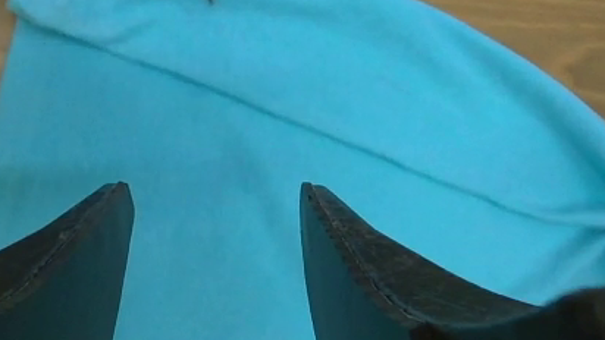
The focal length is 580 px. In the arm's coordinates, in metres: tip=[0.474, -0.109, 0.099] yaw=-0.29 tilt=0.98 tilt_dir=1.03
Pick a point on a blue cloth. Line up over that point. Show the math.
Blue cloth: at (201, 62)
Going straight down, the gripper lands at: (153, 182)
Error right in the image ~ 0.018 m
Error up in the image ~ 0.047 m
Image right, in the arm's axes = (cos(yaw), sin(yaw)) = (cos(-0.29), sin(-0.29)) = (0.958, -0.286)
Image up, in the arm's axes = (-sin(yaw), cos(yaw)) = (0.286, 0.958)
Move = error right * image right + error up * image up = 0.018 * (0.958, -0.286) + 0.047 * (0.286, 0.958) = (0.031, 0.040) m
Goal = tip + move = (0.474, -0.109) + (0.031, 0.040) = (0.505, -0.069) m
Distance to move = sqrt(0.031**2 + 0.040**2) = 0.051 m
Lined up before the move (within 0.02 m)? 0.051 >= 0.02, so no
